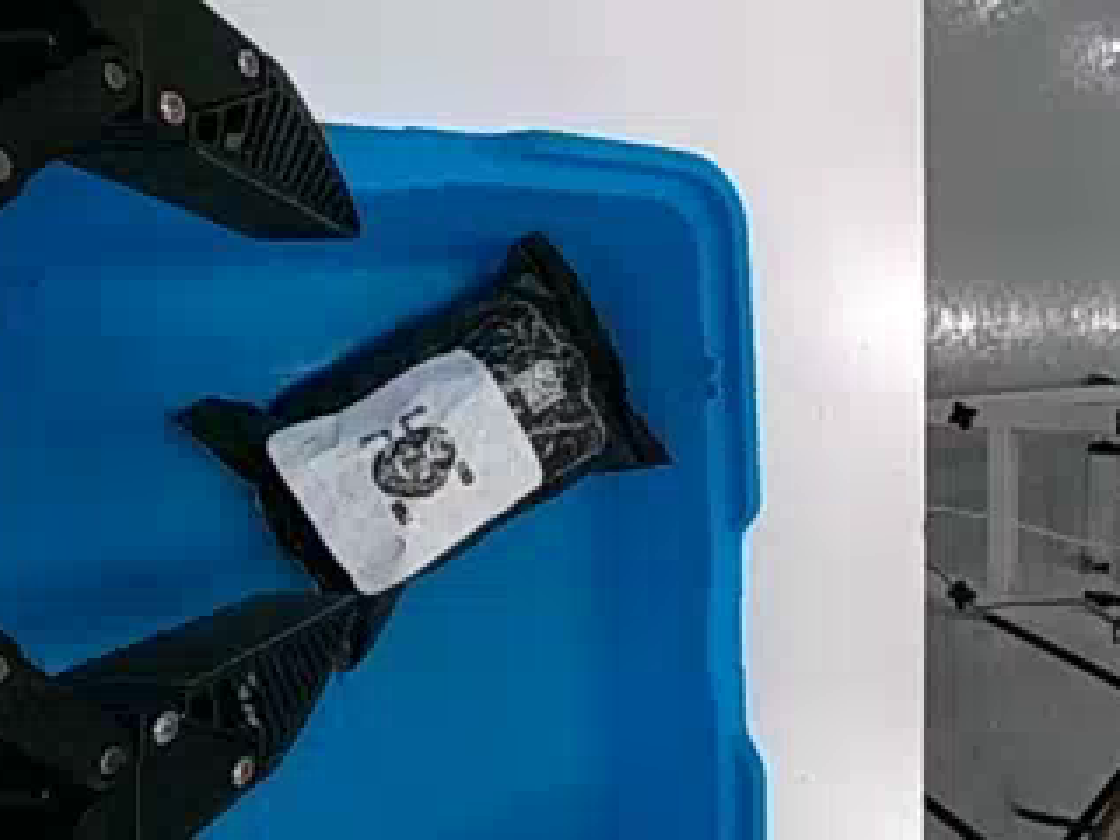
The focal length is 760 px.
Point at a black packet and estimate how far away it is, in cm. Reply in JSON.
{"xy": [523, 334], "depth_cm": 24.2}
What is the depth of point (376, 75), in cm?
25.5
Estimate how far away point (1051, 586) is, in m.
1.862
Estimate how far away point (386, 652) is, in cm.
26.9
